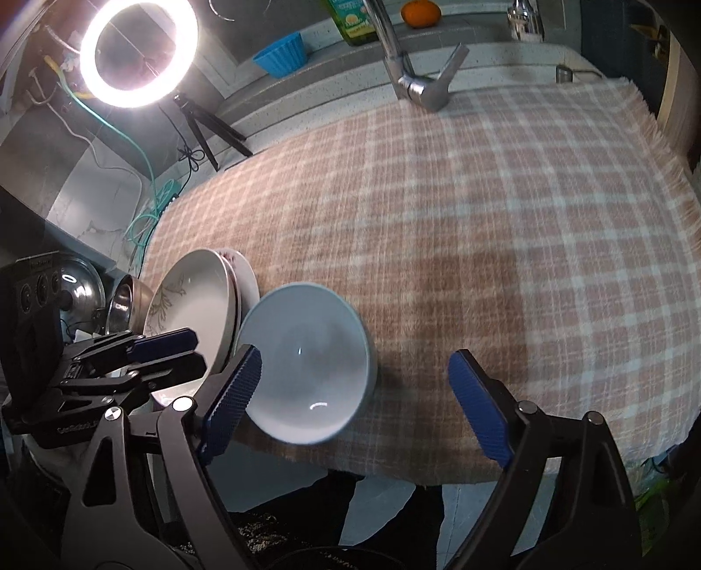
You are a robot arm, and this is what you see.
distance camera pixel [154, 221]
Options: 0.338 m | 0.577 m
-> 0.577 m
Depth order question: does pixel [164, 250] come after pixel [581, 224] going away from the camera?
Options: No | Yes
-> Yes
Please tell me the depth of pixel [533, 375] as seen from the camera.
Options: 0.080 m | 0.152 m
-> 0.152 m
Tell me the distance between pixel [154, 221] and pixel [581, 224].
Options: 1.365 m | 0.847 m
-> 0.847 m
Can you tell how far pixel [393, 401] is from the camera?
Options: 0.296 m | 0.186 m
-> 0.186 m
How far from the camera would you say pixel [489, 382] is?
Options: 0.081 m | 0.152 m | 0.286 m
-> 0.081 m
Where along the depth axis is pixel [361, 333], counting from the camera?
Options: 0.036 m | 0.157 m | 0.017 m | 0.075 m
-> 0.157 m
